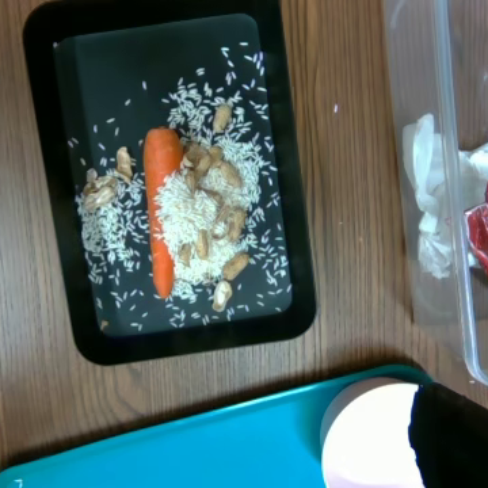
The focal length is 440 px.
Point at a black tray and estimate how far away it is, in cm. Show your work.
Position in the image: (76, 67)
Edges: (49, 188), (296, 152)
Size in the image = sqrt((296 - 49)**2 + (188 - 152)**2) = 250 px
Actual size ~ 20.2 cm
Depth = focal length * actual size / size in the image = 440 * 20.2 / 250 = 35.6 cm
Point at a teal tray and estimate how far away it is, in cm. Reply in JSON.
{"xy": [246, 445], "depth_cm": 38.1}
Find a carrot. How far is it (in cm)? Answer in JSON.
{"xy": [164, 151], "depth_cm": 33.0}
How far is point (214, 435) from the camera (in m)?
0.380
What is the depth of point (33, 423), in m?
0.378
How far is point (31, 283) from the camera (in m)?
0.368
